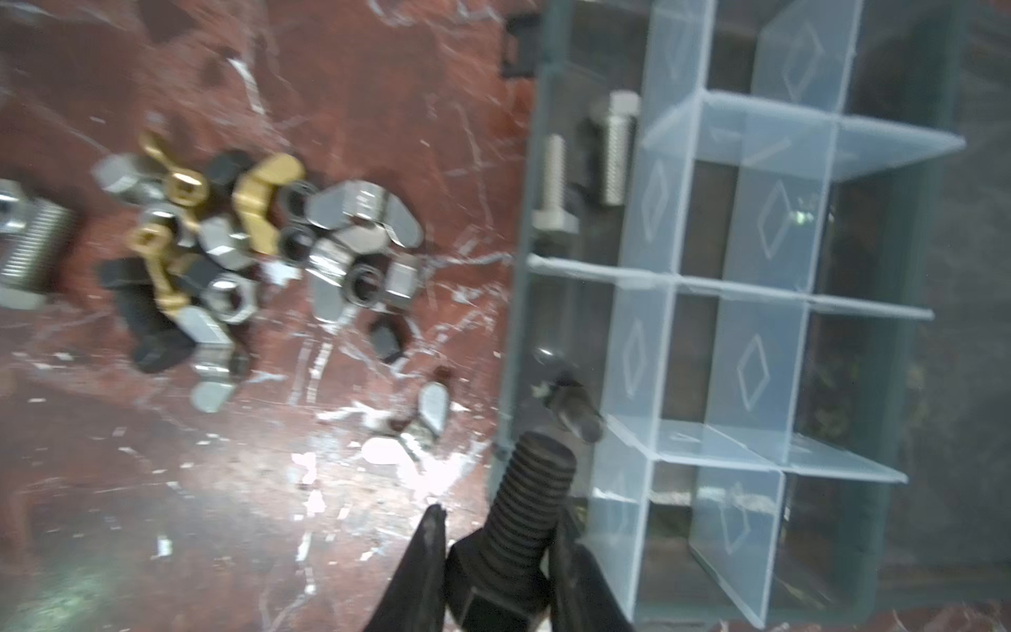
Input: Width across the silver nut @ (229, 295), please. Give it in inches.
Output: 1.0
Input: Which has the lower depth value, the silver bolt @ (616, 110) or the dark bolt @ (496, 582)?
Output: dark bolt
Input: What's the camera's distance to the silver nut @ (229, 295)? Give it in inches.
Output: 7.3
